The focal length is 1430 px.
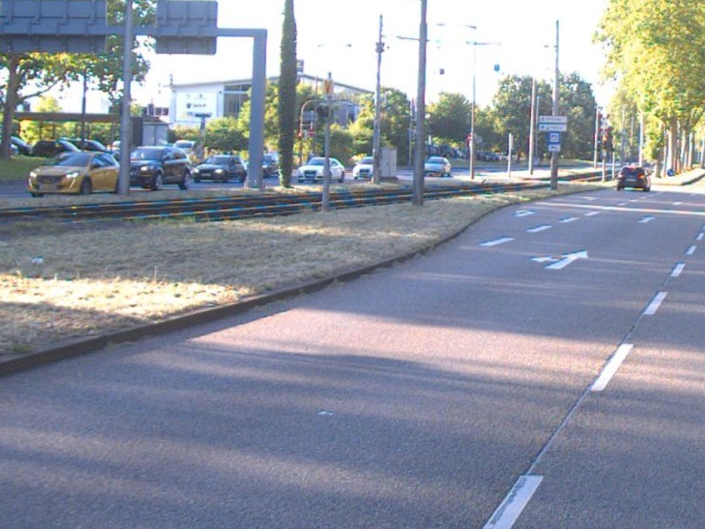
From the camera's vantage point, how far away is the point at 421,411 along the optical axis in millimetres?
8989

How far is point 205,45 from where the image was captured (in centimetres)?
5526

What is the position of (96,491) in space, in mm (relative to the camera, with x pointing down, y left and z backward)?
(955, 1125, -6690)

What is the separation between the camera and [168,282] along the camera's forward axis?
15856mm

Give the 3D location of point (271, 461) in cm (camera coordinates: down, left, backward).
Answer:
(94, 40, -744)

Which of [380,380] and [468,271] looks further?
[468,271]

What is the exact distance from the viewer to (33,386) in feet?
31.3

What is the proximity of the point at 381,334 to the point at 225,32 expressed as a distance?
42.9 metres

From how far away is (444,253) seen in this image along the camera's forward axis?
24.4 meters

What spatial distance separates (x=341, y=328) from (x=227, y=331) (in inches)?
41.9

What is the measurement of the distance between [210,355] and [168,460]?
12.9 ft

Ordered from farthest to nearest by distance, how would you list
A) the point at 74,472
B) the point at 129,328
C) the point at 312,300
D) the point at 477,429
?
the point at 312,300
the point at 129,328
the point at 477,429
the point at 74,472

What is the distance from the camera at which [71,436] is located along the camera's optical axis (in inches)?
314

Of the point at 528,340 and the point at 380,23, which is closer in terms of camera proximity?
the point at 528,340

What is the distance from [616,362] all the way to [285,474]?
4.96m

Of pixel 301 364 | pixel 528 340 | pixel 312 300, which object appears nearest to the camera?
pixel 301 364

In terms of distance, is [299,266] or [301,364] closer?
[301,364]

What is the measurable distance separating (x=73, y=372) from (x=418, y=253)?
1358 centimetres

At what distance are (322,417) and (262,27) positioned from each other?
46285mm

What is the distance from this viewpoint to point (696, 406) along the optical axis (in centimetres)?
939

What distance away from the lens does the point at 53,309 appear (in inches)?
493

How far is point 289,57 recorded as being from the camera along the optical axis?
188 ft

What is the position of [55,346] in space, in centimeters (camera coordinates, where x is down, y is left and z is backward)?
(54, 210, -1069)
